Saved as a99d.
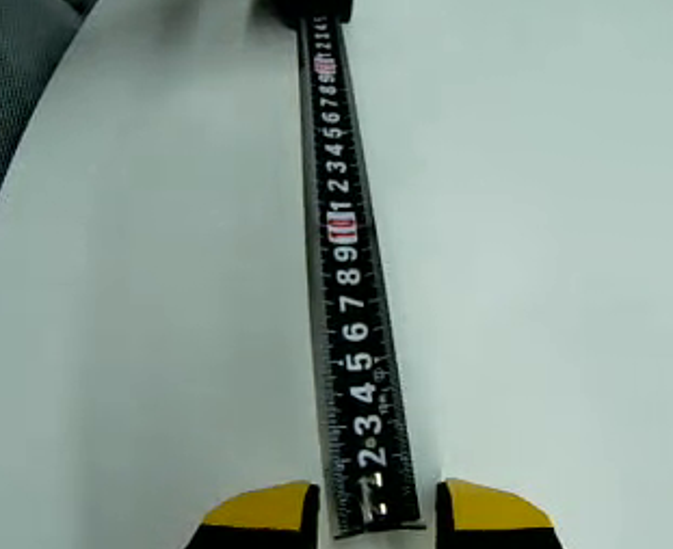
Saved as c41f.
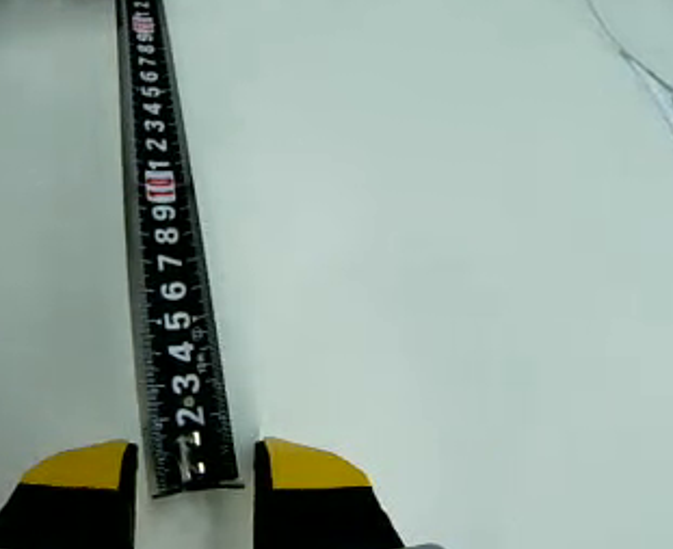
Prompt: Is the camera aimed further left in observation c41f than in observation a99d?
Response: no

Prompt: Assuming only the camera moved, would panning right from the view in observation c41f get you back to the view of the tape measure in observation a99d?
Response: no

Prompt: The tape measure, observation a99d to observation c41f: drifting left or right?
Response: left

